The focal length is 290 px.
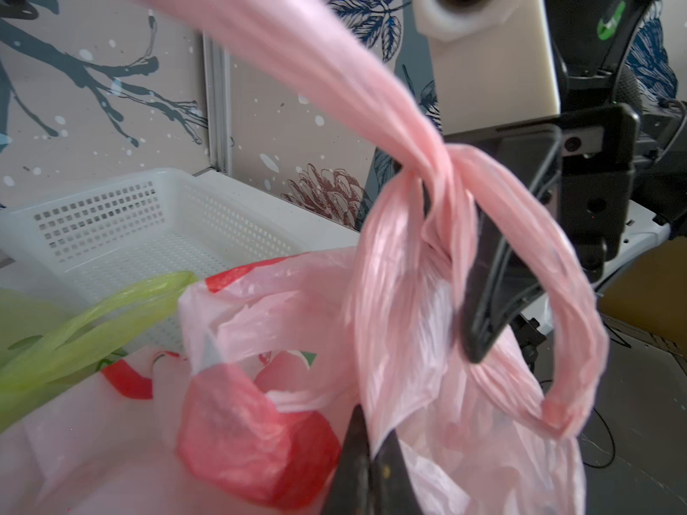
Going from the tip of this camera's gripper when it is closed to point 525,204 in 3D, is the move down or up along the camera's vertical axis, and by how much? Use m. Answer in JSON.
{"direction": "up", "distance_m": 0.062}

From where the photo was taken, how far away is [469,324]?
81 mm

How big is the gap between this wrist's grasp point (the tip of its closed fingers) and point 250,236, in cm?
46.3

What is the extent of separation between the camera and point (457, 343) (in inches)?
3.37

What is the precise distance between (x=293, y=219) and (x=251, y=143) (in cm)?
26.1

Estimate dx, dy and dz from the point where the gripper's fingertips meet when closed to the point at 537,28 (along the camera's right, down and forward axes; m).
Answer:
(0.060, -0.123, -0.002)

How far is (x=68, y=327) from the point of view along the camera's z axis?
23.5 cm

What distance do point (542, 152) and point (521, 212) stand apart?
0.04m

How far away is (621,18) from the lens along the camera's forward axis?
13.3 cm

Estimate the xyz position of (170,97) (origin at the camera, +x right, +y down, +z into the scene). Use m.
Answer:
(-0.398, -0.349, 0.698)

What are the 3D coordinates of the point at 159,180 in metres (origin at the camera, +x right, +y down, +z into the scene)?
(-0.337, -0.134, 0.558)

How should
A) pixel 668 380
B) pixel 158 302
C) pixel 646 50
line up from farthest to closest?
1. pixel 668 380
2. pixel 646 50
3. pixel 158 302

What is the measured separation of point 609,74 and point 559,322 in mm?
157

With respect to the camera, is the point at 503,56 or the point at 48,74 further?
the point at 48,74

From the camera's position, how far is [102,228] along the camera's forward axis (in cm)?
50.2

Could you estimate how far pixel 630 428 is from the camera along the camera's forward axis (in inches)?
18.82

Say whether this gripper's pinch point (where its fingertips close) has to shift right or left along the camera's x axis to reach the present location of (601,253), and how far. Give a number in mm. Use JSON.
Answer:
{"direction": "right", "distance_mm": 106}

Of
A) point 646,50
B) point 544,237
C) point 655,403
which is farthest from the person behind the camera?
point 655,403

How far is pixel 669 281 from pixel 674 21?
0.53 metres

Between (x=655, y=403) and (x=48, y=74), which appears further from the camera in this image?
(x=655, y=403)

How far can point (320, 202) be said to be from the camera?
83.7 cm

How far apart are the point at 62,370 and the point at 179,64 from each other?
27.68 inches

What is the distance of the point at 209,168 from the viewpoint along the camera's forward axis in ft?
2.85

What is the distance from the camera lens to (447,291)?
84mm

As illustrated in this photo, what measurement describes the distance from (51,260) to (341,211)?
57.5 cm

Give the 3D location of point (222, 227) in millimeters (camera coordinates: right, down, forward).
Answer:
(-218, -52, 545)

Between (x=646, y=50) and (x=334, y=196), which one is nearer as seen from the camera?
(x=646, y=50)
